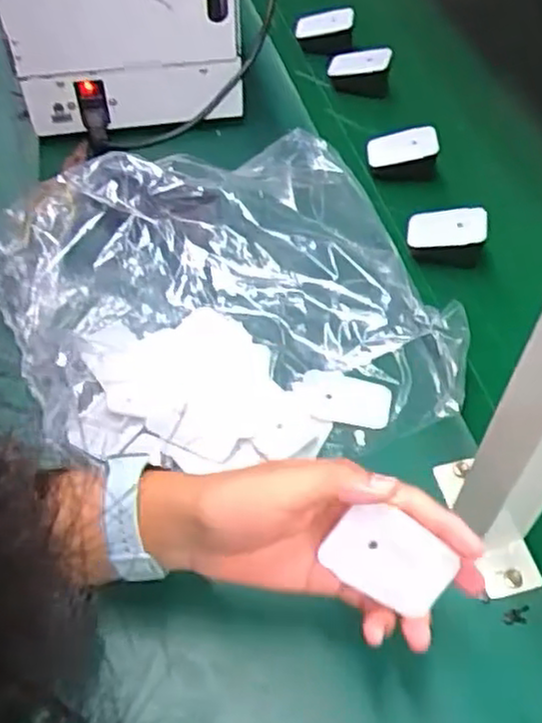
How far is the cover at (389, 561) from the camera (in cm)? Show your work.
Opposite edges: (338, 522), (440, 596)
Physical span ≈ 6.4 cm
Span in pixels = √((440 - 338)² + (596 - 522)²) = 126 px
Focal length ≈ 720 px
Depth = focal length × physical span / span in pixels = 720 × 6.4 / 126 = 36.6 cm
